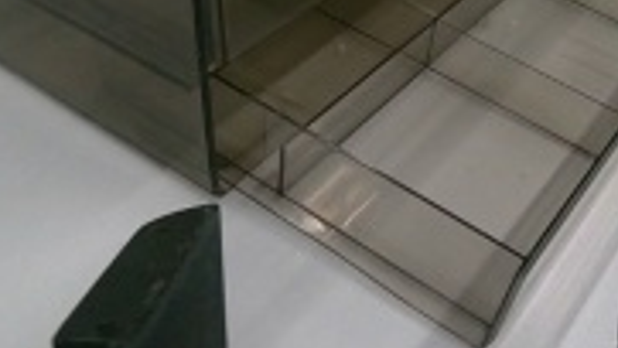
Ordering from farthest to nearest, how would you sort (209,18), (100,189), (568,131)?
(568,131) > (100,189) > (209,18)

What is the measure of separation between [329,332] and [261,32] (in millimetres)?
73

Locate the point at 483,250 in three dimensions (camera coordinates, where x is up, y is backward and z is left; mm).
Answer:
(-17, -156, -37)

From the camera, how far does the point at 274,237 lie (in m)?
0.19

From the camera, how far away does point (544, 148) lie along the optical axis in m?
0.22

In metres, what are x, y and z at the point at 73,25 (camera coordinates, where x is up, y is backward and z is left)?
(0.037, -0.192, 0.058)

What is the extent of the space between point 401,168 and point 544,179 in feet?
0.14

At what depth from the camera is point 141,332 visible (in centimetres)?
6.7

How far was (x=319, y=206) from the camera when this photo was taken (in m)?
0.19

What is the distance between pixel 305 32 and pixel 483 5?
0.07 meters

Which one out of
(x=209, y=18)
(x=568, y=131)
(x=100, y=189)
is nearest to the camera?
(x=209, y=18)

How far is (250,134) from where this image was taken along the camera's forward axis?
0.612 feet

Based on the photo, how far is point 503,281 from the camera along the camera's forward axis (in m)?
0.16

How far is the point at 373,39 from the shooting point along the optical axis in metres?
0.24

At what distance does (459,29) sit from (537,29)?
3.1cm

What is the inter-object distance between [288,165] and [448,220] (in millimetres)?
46

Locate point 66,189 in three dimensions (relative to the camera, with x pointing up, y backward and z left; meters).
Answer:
(-0.004, -0.200, 0.063)

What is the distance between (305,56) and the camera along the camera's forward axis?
238 millimetres

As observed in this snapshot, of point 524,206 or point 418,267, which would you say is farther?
point 524,206

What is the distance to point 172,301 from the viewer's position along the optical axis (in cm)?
7.4

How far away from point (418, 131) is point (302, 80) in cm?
3.9

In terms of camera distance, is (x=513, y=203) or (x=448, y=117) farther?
(x=448, y=117)

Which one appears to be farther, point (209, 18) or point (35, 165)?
point (35, 165)
